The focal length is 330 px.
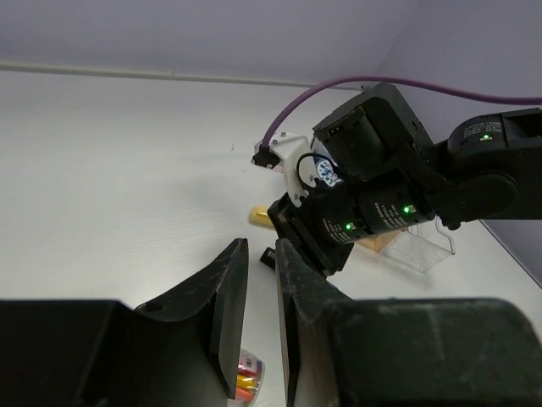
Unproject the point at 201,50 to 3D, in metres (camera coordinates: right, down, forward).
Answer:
(-0.140, -0.307, 0.641)

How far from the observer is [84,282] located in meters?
0.332

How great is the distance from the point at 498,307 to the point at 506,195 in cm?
22.3

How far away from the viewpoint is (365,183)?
0.917ft

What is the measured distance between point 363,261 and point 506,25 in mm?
548

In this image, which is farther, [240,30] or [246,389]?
[240,30]

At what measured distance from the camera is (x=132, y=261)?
0.363 m

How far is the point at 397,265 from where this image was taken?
502 millimetres

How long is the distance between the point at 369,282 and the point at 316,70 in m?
0.559

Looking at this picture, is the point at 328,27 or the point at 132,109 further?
the point at 328,27

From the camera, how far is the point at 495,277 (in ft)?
1.860

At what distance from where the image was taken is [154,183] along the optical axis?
44.5cm

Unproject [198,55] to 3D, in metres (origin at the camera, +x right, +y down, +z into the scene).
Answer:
(-0.147, -0.299, 0.646)

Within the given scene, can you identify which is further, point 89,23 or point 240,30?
point 240,30

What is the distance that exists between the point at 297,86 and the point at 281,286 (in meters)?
0.767

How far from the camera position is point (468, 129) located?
247mm

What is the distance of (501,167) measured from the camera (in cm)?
21.5
